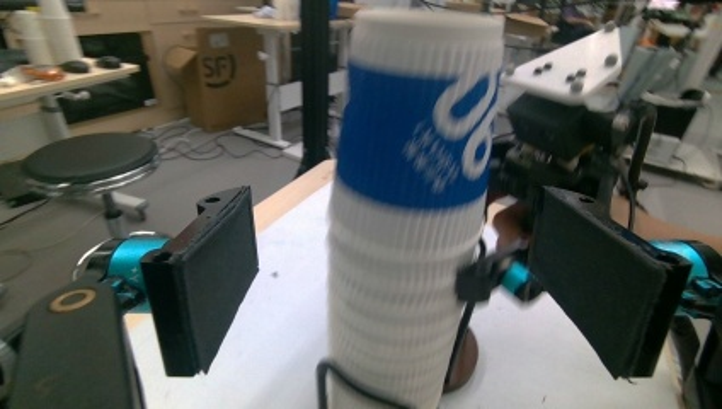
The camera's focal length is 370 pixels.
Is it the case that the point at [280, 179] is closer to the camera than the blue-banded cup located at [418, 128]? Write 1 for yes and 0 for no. 0
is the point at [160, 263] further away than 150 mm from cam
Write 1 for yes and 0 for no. 0
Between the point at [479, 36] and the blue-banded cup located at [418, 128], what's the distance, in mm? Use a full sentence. Taking depth into account, the point at [479, 36] and the blue-banded cup located at [418, 128] are 36 mm apart.
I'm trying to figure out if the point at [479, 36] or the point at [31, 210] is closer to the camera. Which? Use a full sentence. Depth-wise, of the point at [479, 36] and the point at [31, 210], the nearer is the point at [479, 36].
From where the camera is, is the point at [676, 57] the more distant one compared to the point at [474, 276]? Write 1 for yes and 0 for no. 1
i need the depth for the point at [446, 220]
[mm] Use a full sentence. Seen from the camera, the point at [446, 220] lies at a depth of 154 mm.
